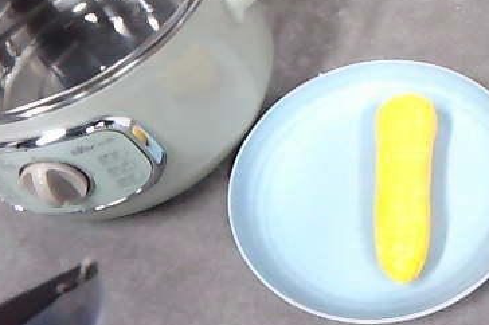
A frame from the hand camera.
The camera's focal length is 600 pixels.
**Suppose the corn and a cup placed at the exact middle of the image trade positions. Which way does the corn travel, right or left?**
left

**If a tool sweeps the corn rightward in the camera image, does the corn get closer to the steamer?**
no

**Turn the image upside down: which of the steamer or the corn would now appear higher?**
the corn

